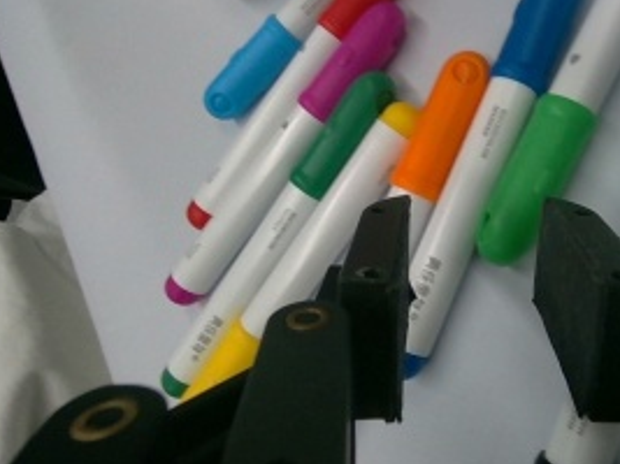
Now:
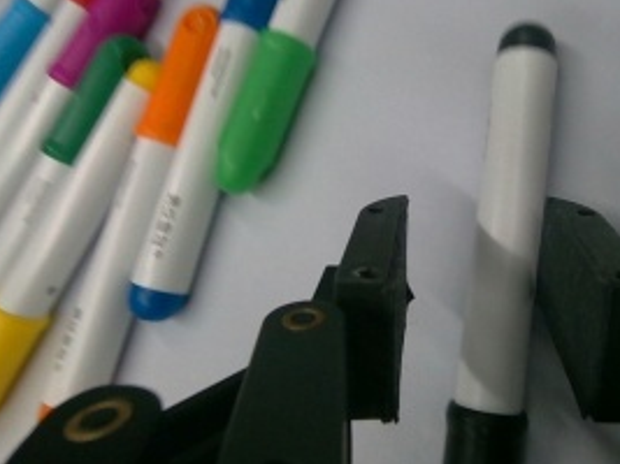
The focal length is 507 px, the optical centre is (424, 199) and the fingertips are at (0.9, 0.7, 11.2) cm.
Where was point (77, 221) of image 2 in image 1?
[320, 257]
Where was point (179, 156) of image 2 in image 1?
[440, 215]
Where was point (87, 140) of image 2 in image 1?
[337, 177]
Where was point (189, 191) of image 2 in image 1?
[449, 255]
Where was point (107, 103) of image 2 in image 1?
[361, 142]
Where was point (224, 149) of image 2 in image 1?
[493, 218]
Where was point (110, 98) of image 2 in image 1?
[363, 138]
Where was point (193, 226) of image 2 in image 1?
[446, 289]
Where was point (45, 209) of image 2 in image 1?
[289, 239]
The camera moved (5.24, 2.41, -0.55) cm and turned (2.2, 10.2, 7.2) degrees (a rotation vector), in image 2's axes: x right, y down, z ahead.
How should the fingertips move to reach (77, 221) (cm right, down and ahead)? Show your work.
Match in image 1: (320, 257)
Lens distortion: small
Corrected for the turn = (320, 257) rotated by (-2.2, -10.2, -7.2) degrees = (231, 300)
Shift in x = 231 - 77 = 154 px
Pixels from centre = 231 - 424 = -193 px
Depth = (focal length · move right - pixels from centre · move ahead) / shift = (507 · 5.24 - (-193) · (-0.55)) / 154 = (2656.68 - 106.15) / 154 = 2550.53 / 154 = 16.6 cm
Right of the camera = (x - centre x) · depth / focal length = (77 - 424) · 16.6 / 507 = -11.4 cm
Down from the camera = (y - centre y) · depth / focal length = (221 - 199) · 16.6 / 507 = 0.7 cm
From the fingertips = (right, down, depth) - fingertips = (-11.4, 0.7, 16.6) - (0.9, 0.7, 11.2) = (-12.3, 0.0, 5.4) cm
Between the fingers? no
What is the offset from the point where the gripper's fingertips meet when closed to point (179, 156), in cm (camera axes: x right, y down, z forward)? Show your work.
Match in image 1: (440, 215)
Lens distortion: small
Corrected for the turn = (440, 215) rotated by (-2.2, -10.2, -7.2) degrees = (353, 238)
Shift in x = 353 - 179 = 174 px
Pixels from centre = 353 - 424 = -71 px
Depth = (focal length · move right - pixels from centre · move ahead) / shift = (507 · 5.24 - (-71) · (-0.55)) / 174 = (2656.68 - 39.05) / 174 = 2617.63 / 174 = 15.0 cm
Right of the camera = (x - centre x) · depth / focal length = (179 - 424) · 15.0 / 507 = -7.2 cm
Down from the camera = (y - centre y) · depth / focal length = (156 - 199) · 15.0 / 507 = -1.3 cm
From the fingertips = (right, down, depth) - fingertips = (-7.2, -1.3, 15.0) - (0.9, 0.7, 11.2) = (-8.1, -2.0, 3.8) cm
Between the fingers? no
